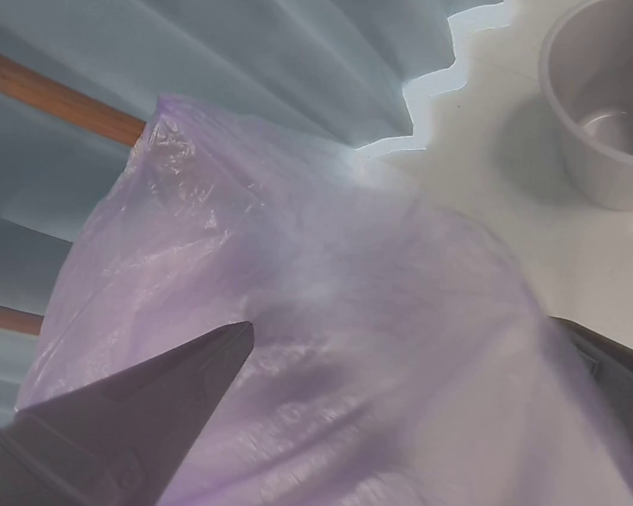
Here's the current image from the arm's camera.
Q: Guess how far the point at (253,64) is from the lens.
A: 42.5 centimeters
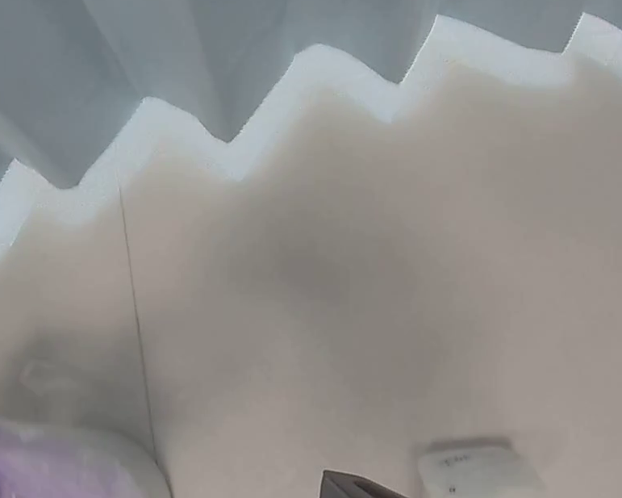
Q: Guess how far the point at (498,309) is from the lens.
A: 43.3 centimeters
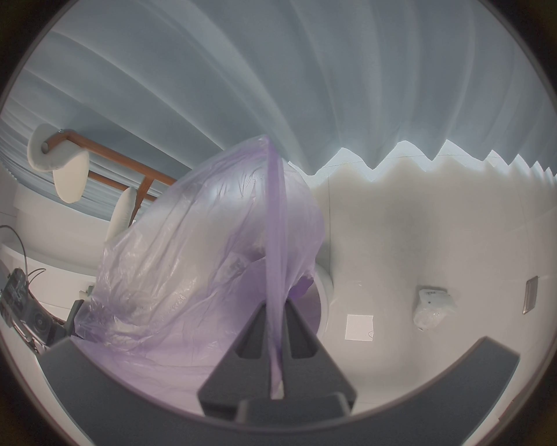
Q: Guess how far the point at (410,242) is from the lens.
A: 33.2 centimeters
